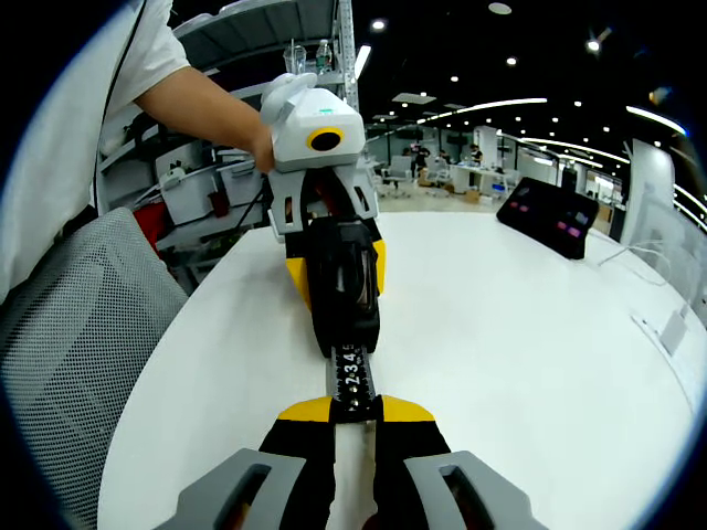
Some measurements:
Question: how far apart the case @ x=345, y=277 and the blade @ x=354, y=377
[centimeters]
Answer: About 6.4 centimeters apart.

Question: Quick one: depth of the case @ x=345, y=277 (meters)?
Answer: Maybe 0.153 meters.

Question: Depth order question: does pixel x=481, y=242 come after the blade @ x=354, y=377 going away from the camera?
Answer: yes

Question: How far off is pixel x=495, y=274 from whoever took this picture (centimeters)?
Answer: Depth: 27.4 centimeters.

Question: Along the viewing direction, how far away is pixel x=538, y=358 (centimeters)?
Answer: Estimated at 14.7 centimeters.

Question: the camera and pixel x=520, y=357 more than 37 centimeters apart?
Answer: no

